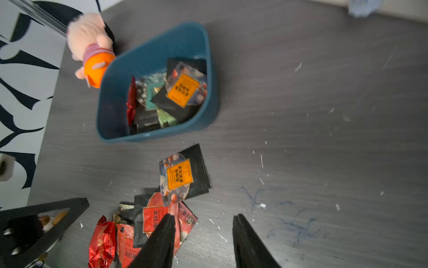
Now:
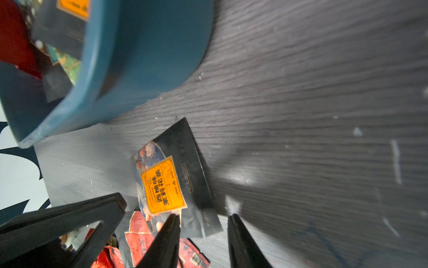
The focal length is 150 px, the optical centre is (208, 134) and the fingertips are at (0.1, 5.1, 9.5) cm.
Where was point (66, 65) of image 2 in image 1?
[159, 113]
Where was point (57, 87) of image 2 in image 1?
[143, 119]
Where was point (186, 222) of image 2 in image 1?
[192, 189]
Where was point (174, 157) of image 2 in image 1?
[190, 159]
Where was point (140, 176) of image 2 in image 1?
[166, 170]
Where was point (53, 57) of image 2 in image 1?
[147, 107]
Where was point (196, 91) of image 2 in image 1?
[206, 133]
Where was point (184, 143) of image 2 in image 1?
[196, 153]
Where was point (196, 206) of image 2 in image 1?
[199, 180]
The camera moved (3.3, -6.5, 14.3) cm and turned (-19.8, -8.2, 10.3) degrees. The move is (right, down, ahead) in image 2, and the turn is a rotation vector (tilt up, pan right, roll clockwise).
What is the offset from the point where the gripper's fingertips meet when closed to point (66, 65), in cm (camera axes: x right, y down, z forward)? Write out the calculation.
Match in image 1: (159, 113)
Lens distortion: small
Without the rotation = (159, 113) rotated by (19.8, 8.2, -10.3) degrees = (170, 66)
Shift in x = 170 - 66 = 104 px
Pixels from centre = 170 - 208 = -38 px
Depth = (focal length · move right - pixels from centre · move ahead) / shift = (150 · 3.3 - (-38) · 14.3) / 104 = (495 - (-543.4)) / 104 = 1038.4 / 104 = 10.0 cm
Right of the camera ≈ -9.5 cm
Down from the camera ≈ -4.3 cm
From the fingertips = (right, down, depth) - fingertips = (-9.5, -4.3, 10.0) - (0.1, 5.1, 9.5) = (-9.6, -9.4, 0.5) cm
If I closed now, would that point be between the fingertips? no
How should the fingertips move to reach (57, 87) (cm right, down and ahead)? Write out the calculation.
Match in image 1: (143, 119)
Lens distortion: small
Without the rotation = (143, 119) rotated by (19.8, 8.2, -10.3) degrees = (157, 76)
Shift in x = 157 - 57 = 100 px
Pixels from centre = 157 - 208 = -51 px
Depth = (focal length · move right - pixels from centre · move ahead) / shift = (150 · 3.3 - (-51) · 14.3) / 100 = (495 - (-729.3)) / 100 = 1224.3 / 100 = 12.2 cm
Right of the camera ≈ -12.3 cm
Down from the camera ≈ -3.6 cm
From the fingertips = (right, down, depth) - fingertips = (-12.3, -3.6, 12.2) - (0.1, 5.1, 9.5) = (-12.4, -8.7, 2.7) cm
If I closed now, would that point be between the fingertips? no
